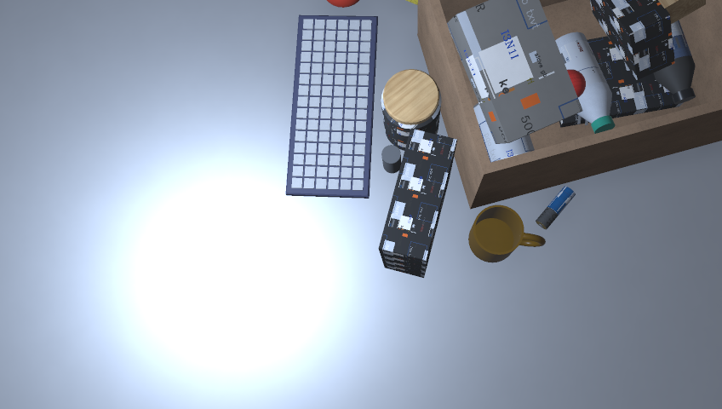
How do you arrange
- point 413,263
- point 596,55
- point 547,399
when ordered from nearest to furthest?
1. point 413,263
2. point 547,399
3. point 596,55

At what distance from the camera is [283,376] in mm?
1087

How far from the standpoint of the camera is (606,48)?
44.53 inches

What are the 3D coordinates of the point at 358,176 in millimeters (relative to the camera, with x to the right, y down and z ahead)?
(-5, -43, 1124)

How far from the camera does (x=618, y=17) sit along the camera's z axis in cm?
97.9

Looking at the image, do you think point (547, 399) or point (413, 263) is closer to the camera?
point (413, 263)

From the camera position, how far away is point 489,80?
917mm

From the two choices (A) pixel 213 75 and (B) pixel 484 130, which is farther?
(A) pixel 213 75

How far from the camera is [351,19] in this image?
1.182 metres

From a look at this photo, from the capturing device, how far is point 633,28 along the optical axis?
960mm

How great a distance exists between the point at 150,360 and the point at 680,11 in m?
0.910

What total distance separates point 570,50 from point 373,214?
14.91 inches

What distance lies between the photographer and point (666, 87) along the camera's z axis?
3.561ft

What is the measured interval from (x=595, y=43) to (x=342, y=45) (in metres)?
0.397

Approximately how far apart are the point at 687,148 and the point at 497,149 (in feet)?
0.981

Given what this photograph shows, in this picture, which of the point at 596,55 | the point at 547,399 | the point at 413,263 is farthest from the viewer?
the point at 596,55

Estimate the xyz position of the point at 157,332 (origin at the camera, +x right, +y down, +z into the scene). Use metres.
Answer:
(-0.313, 0.196, 1.114)

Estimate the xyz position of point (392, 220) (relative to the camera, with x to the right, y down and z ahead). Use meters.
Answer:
(0.039, 0.020, 0.914)

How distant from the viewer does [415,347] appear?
1.082 metres

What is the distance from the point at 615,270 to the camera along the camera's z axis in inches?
42.71

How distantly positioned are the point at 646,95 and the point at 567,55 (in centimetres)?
15.5

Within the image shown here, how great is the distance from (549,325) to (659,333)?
158 mm

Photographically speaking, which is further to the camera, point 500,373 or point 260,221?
point 260,221
